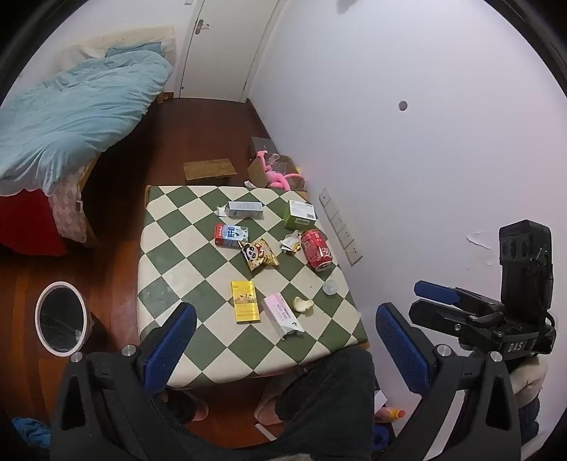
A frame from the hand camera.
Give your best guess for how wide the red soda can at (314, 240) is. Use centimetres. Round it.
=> 7 centimetres
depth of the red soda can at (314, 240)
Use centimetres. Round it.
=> 59 centimetres
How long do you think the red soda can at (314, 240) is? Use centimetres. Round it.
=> 11 centimetres
